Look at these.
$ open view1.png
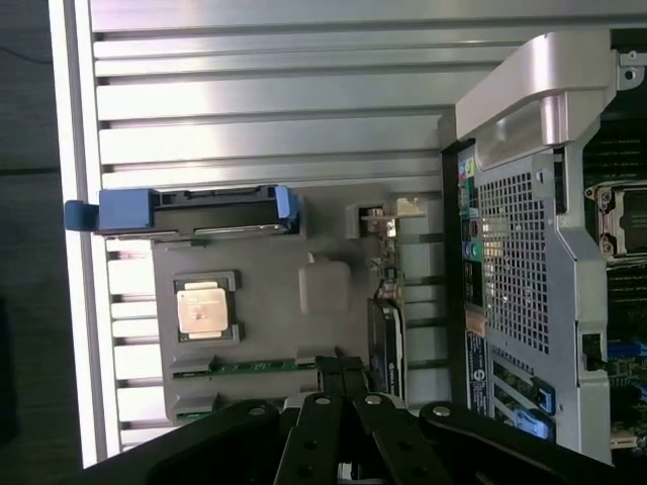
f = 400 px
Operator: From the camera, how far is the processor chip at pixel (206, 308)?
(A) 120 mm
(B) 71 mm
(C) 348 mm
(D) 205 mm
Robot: C
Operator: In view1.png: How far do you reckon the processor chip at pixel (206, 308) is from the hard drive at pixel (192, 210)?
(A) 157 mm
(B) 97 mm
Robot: A
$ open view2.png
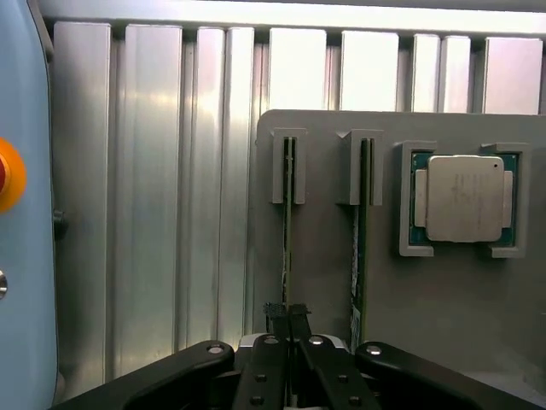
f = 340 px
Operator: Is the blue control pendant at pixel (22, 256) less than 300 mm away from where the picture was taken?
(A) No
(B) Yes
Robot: B
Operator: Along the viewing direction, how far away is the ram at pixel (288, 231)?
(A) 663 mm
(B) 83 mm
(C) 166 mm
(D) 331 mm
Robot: C
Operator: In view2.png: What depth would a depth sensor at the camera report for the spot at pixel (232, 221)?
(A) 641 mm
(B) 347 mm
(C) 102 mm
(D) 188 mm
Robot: D
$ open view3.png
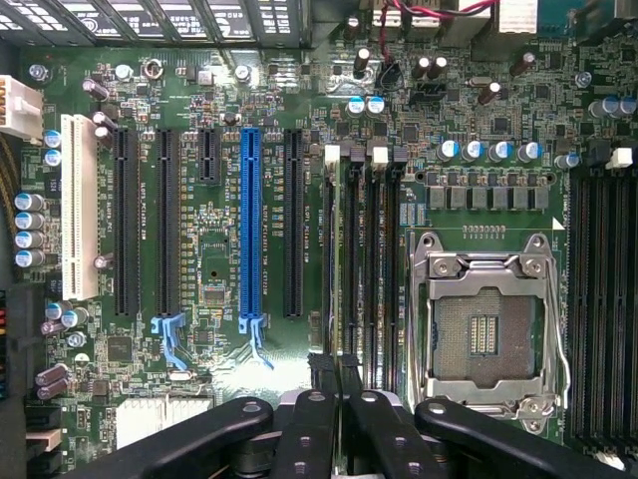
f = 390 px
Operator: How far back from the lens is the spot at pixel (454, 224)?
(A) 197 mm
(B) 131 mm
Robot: A
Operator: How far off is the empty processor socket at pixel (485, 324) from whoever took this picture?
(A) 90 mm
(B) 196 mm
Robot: B
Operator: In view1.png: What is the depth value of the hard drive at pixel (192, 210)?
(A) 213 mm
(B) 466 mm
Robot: A
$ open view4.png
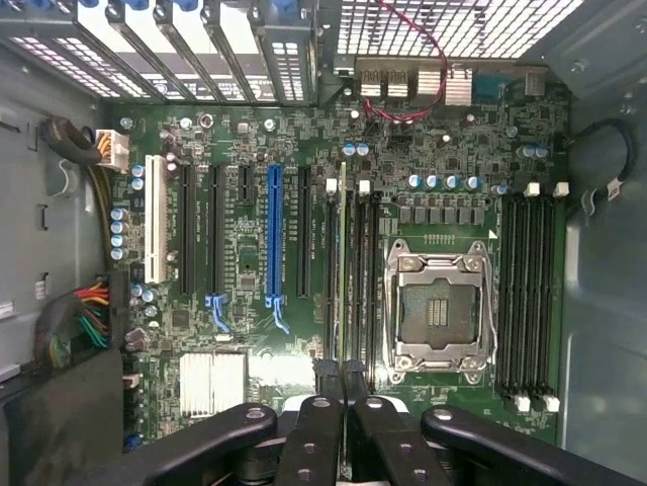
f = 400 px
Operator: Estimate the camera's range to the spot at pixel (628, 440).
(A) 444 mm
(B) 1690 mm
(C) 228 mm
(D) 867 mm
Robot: C
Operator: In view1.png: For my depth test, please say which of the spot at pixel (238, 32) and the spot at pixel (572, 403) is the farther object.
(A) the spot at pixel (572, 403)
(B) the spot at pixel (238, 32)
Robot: B
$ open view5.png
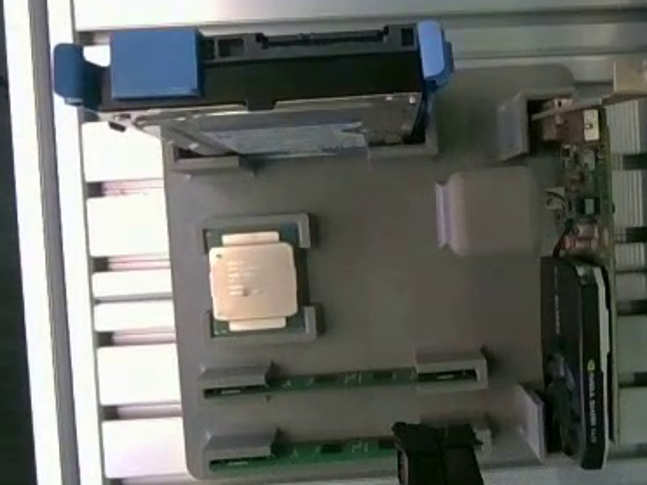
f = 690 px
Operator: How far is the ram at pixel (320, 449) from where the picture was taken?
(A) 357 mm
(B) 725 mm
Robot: A
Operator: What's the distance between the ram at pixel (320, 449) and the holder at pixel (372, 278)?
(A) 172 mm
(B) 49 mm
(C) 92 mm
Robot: C
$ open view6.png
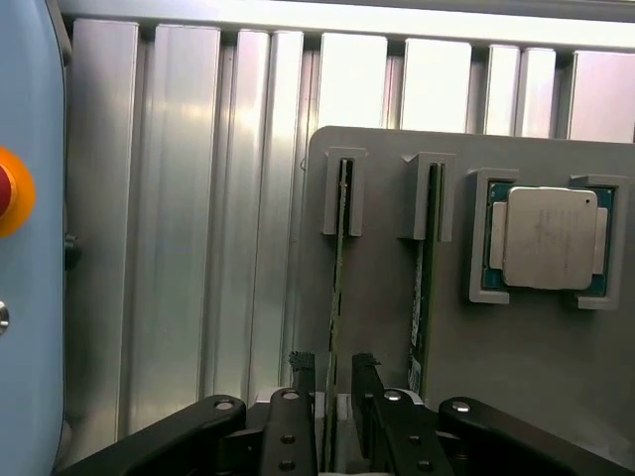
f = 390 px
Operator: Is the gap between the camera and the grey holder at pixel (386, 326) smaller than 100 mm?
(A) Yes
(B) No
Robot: B
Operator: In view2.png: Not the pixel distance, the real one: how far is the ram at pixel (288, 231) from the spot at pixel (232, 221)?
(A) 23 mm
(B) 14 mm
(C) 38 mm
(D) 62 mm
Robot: C
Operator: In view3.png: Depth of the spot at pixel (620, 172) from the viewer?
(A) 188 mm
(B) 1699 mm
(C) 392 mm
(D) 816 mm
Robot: A
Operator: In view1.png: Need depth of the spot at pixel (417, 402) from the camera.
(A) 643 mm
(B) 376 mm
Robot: B
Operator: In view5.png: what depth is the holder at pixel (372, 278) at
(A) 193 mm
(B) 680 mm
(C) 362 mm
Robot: C
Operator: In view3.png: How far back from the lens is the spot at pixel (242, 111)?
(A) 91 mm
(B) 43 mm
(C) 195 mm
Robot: C
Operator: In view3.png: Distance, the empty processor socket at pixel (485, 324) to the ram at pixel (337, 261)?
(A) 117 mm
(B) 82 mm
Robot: B
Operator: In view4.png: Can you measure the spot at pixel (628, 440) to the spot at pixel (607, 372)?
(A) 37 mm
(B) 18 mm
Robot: A
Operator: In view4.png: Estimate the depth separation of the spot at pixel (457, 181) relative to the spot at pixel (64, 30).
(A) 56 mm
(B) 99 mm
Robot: B
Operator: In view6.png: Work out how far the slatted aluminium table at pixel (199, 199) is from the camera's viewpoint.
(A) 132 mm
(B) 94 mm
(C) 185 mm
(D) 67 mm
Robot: C
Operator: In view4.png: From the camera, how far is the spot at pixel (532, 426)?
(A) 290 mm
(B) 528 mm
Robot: A
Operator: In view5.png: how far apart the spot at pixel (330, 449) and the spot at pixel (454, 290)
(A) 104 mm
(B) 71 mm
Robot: A
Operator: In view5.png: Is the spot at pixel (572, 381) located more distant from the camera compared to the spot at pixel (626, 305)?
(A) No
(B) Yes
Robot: A
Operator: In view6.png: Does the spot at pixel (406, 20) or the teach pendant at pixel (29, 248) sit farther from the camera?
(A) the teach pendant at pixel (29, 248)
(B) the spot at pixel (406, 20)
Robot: B
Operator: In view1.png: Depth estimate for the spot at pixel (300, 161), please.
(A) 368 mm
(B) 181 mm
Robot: A
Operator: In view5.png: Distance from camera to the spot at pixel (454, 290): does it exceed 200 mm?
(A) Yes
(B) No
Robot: A
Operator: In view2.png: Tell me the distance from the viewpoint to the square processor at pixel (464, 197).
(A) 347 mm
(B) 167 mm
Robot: B
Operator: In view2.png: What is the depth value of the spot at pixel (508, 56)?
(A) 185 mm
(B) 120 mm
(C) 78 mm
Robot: A
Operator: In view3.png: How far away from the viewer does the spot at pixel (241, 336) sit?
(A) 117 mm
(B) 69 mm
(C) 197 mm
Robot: C
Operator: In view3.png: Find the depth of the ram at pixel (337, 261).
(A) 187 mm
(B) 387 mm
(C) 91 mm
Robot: A
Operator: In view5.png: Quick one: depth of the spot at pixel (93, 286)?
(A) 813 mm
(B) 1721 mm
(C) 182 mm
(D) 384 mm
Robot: D
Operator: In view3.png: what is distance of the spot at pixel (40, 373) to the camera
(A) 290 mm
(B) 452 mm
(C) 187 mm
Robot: C
